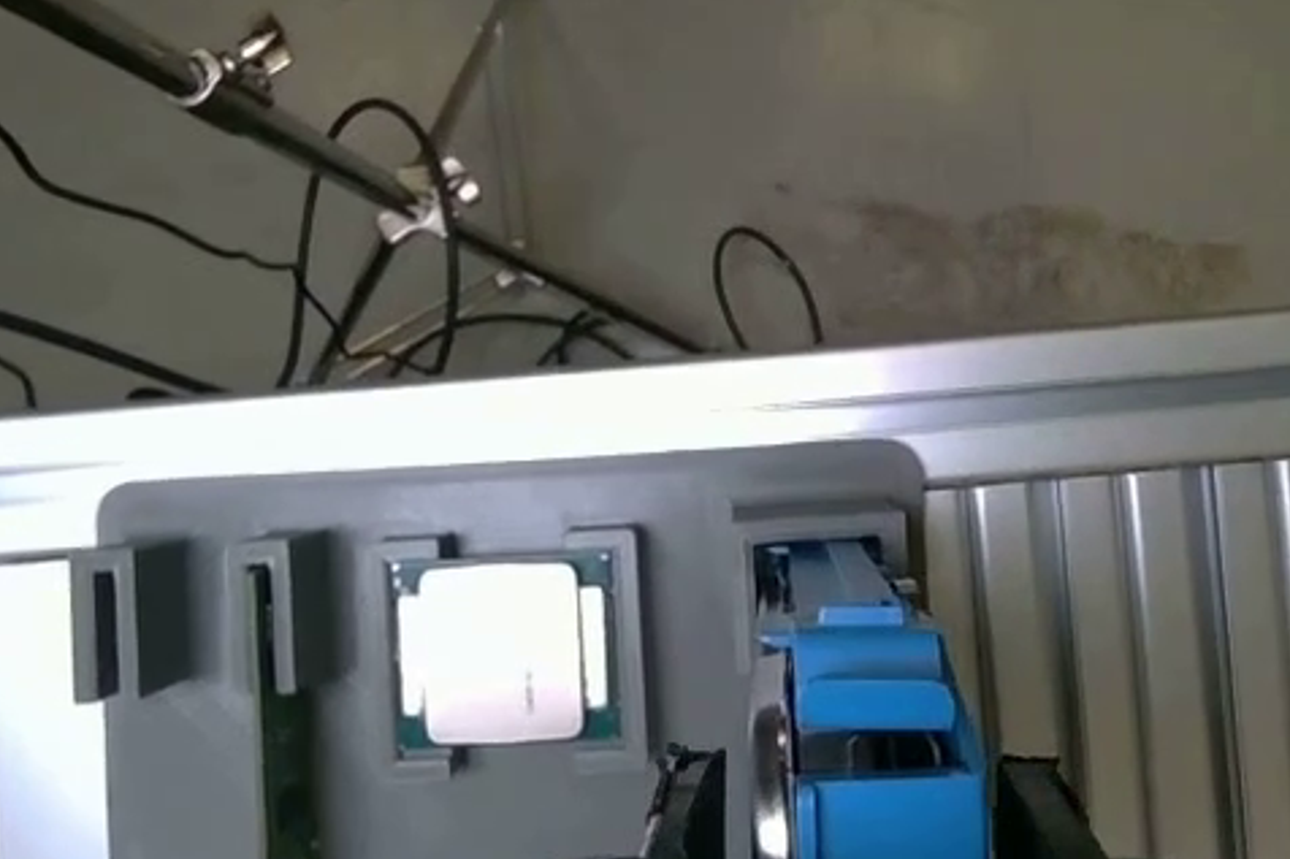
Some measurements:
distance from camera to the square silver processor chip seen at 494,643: 9.9 inches
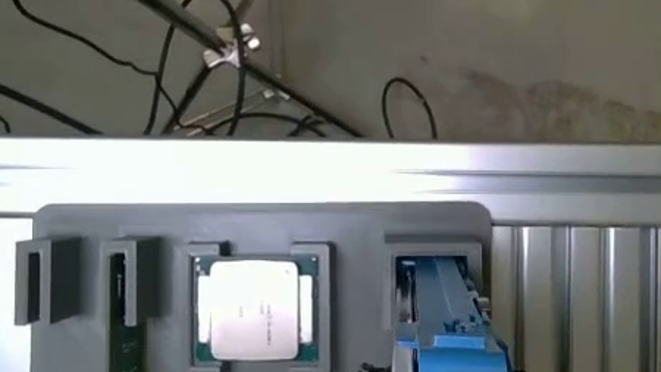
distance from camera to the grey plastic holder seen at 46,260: 9.3 inches
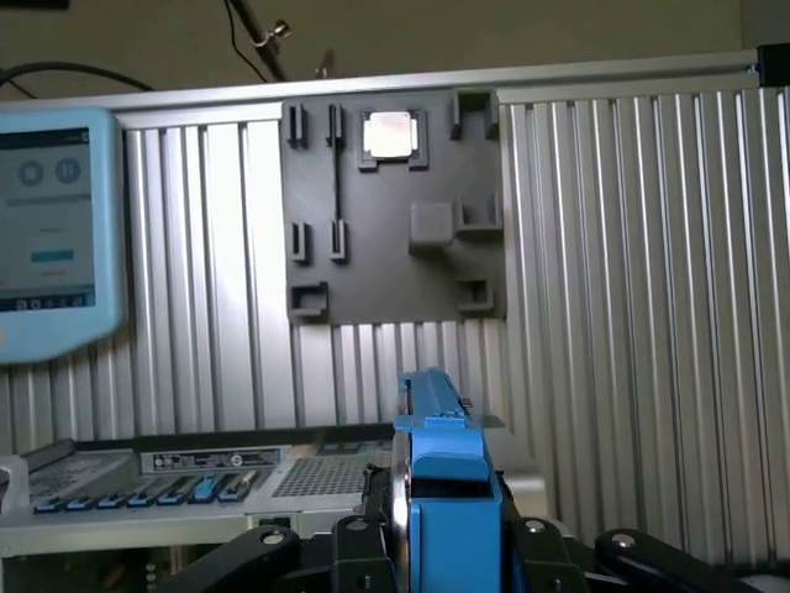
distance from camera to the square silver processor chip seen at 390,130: 17.6 inches
